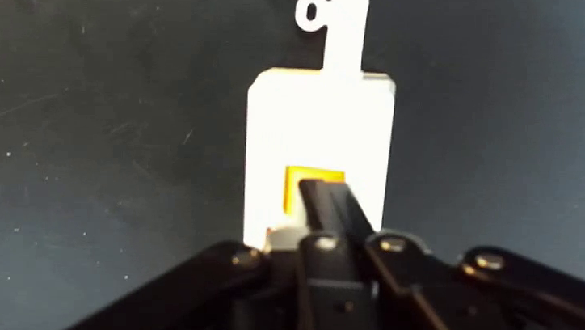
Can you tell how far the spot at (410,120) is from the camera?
0.243 metres.
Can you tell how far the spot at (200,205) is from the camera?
0.267 metres.
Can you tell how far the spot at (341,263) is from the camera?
0.123 metres.
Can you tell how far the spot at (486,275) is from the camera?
0.123 metres.
